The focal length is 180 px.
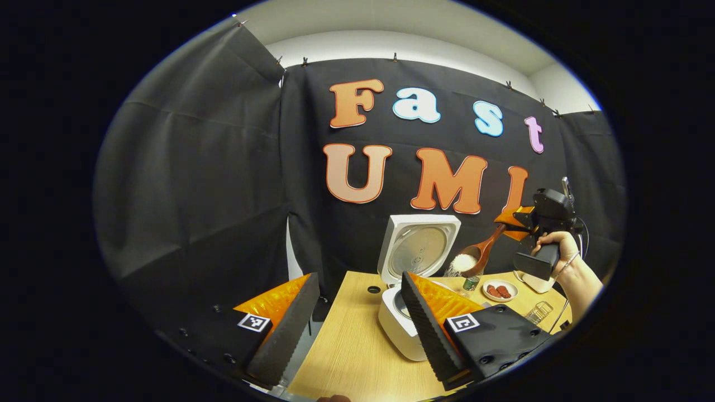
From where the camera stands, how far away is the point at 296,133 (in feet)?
2.714

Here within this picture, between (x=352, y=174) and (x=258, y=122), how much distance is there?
1.713 ft

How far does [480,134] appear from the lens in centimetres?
66.1

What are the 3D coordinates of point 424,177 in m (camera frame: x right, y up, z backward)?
(0.300, 0.122, -0.744)

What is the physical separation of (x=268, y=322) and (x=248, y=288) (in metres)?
0.715

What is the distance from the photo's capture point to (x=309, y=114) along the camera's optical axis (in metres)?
0.812

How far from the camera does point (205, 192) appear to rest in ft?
1.306

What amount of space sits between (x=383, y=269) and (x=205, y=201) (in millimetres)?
570

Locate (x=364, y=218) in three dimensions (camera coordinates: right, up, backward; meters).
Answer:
(0.038, -0.090, -0.853)

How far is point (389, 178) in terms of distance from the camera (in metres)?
0.778

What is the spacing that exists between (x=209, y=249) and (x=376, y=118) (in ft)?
2.935

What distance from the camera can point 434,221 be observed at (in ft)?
1.380

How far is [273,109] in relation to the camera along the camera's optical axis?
74.1 centimetres

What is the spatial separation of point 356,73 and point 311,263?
123.6 centimetres

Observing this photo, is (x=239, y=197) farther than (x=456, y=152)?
No

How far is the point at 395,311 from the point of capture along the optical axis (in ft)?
1.212

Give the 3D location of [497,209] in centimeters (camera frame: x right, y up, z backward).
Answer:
(71.3, -4.0, -69.8)

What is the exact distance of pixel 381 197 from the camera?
2.641ft

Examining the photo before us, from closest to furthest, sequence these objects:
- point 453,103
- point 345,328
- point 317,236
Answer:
point 345,328, point 453,103, point 317,236

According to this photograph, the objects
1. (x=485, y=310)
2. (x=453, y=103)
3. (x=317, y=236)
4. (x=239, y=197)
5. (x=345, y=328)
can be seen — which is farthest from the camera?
(x=317, y=236)

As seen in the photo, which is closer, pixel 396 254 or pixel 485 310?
pixel 485 310

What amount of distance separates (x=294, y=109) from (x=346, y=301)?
3.490ft

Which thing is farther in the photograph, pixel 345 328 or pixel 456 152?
pixel 456 152
